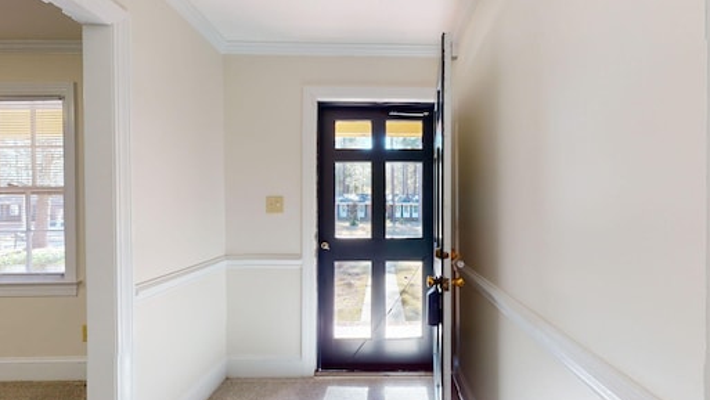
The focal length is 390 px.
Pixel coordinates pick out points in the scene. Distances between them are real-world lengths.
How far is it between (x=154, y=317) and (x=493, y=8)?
223 centimetres

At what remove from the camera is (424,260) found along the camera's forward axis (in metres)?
2.95

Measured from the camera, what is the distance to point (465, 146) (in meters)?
2.46

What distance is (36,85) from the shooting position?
2.94 metres

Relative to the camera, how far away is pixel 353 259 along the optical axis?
300cm

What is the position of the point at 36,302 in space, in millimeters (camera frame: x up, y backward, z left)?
(-723, -2966, 2225)

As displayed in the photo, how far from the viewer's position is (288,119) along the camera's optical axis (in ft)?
9.55

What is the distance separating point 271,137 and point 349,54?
821mm

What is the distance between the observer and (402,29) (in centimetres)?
256

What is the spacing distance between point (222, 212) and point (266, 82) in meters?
0.99

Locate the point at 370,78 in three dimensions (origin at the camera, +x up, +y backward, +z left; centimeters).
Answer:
(88, -286, -12)

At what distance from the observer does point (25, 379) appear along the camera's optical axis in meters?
2.94

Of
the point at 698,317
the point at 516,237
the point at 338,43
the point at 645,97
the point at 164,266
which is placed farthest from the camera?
the point at 338,43

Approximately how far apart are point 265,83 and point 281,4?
2.26 feet

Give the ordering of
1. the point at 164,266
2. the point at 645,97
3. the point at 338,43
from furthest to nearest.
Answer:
1. the point at 338,43
2. the point at 164,266
3. the point at 645,97

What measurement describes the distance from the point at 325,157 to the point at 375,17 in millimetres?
1050

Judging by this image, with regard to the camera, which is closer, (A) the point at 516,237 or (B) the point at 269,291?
(A) the point at 516,237

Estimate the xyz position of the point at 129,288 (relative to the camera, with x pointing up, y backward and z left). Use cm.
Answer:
(-40, -187, 101)

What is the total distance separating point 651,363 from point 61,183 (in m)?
3.51

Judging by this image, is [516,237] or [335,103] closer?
[516,237]

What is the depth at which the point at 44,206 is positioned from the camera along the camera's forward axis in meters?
2.99

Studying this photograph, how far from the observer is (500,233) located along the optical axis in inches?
65.3
